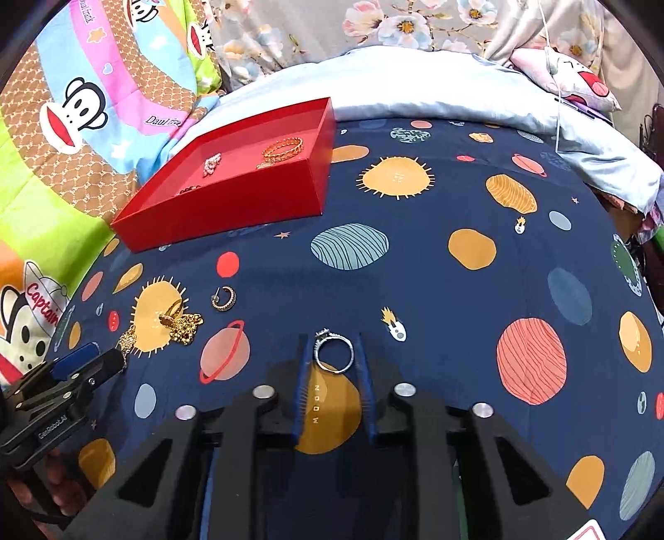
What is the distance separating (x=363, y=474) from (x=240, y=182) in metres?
0.19

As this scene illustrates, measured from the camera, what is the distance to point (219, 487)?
0.04 metres

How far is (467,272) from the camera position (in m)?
0.14

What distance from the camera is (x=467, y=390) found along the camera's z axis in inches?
3.92

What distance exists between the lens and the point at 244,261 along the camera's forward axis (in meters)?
0.18

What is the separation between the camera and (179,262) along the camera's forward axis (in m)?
0.20

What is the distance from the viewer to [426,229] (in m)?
0.17

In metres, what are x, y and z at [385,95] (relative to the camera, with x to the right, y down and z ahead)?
(0.080, -0.284, 0.318)

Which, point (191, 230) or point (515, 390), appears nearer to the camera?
point (515, 390)

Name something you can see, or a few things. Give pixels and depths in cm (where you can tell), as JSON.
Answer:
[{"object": "red tray", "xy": [233, 207], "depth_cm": 19.0}, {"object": "gold bracelet", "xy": [283, 150]}, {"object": "silver ring", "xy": [334, 351]}]

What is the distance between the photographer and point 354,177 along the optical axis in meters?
0.23

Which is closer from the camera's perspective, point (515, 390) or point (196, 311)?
point (515, 390)

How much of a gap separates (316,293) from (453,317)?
3.11 inches

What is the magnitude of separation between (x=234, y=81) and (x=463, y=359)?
1318 millimetres

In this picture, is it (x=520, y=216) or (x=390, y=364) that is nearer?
(x=390, y=364)

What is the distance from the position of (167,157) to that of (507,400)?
0.60m

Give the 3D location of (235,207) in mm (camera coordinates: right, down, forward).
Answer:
(-78, -58, 190)

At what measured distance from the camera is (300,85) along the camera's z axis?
1.692 feet
